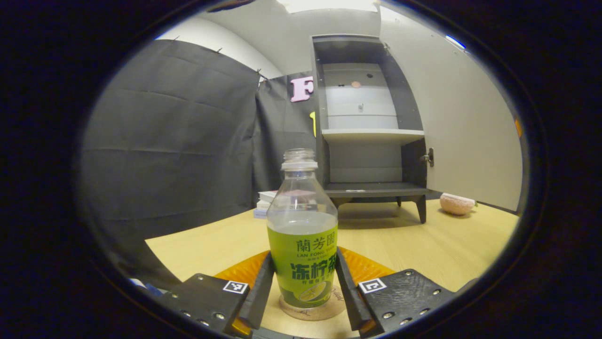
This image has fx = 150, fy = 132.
(1) Where in the image can you see the black cloth wall? If something is missing from the image, reply "absent".
Solution: column 178, row 136
(2) What distance is the bottle at column 302, row 235 from the camera at? If something is missing from the image, reply "absent".
Solution: About 9.0 cm.
(3) What is the depth value of the point at column 282, row 92?
Solution: About 127.6 cm.
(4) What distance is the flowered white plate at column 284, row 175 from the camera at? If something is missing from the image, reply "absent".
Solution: absent
(5) Depth-wise, how much farther is the point at column 282, row 105 than the point at column 416, row 97?
Solution: About 87.7 cm.
